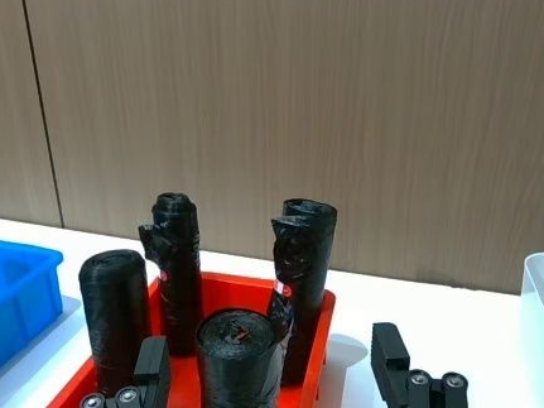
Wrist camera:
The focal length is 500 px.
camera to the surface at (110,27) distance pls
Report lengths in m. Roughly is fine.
Estimated at 0.61 m.
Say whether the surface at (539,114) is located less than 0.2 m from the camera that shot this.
nope
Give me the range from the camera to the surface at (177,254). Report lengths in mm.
Around 443 mm.
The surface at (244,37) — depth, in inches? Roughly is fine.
Looks like 22 in.
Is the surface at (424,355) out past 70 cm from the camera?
nope
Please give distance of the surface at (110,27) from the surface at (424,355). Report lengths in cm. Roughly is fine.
Just about 53 cm.
